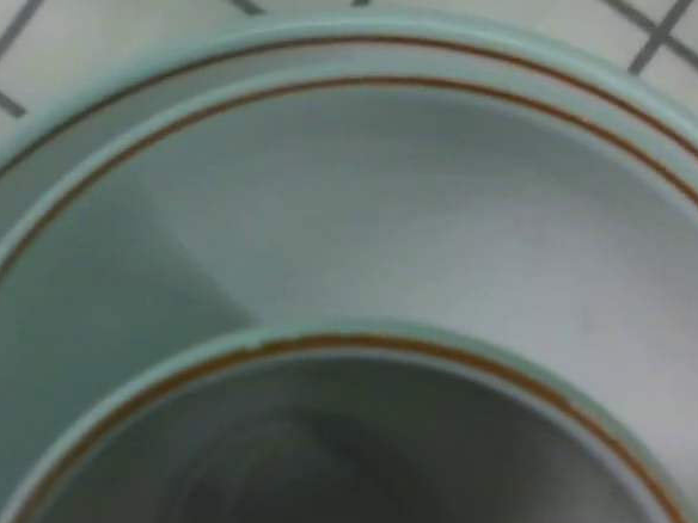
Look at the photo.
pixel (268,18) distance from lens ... 18.2 centimeters.
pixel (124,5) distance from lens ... 19.3 centimeters.
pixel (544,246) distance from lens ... 18.4 centimeters.
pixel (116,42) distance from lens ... 19.2 centimeters.
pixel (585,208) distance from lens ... 18.4 centimeters.
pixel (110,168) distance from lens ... 17.4 centimeters.
